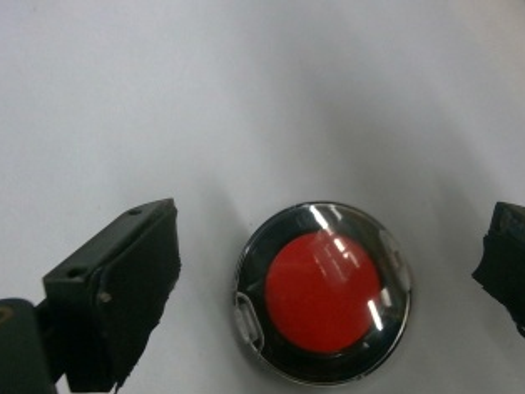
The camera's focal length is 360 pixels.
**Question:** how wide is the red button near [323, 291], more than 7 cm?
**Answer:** No.

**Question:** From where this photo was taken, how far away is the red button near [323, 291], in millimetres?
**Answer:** About 126 mm.

